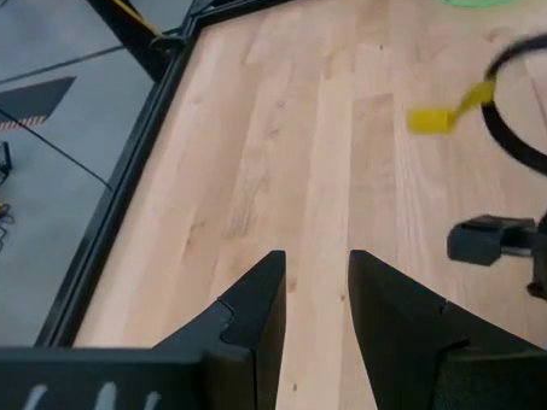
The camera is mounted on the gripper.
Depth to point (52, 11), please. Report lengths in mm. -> approximately 4212 millimetres
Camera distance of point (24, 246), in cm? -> approximately 210.8 centimetres
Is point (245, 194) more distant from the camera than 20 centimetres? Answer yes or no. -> yes
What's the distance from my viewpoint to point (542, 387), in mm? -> approximately 38 millimetres
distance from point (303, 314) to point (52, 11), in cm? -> approximately 503.8 centimetres
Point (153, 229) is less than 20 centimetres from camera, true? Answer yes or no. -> no
